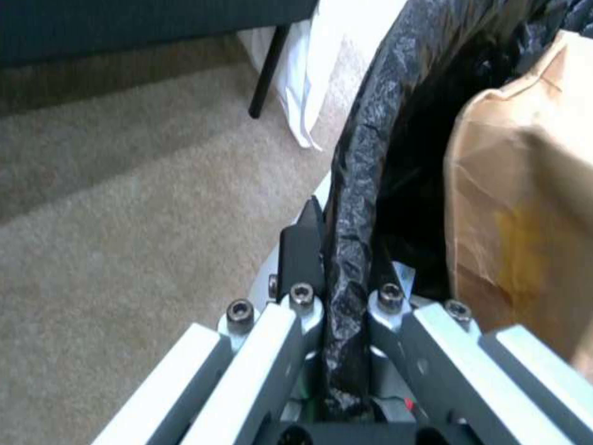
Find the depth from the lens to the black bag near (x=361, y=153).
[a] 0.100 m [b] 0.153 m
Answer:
[a]
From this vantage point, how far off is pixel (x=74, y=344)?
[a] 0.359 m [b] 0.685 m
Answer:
[a]
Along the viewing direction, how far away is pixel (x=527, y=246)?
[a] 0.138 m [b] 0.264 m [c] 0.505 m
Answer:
[a]
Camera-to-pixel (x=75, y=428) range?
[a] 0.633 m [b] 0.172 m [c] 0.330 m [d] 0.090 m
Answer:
[c]
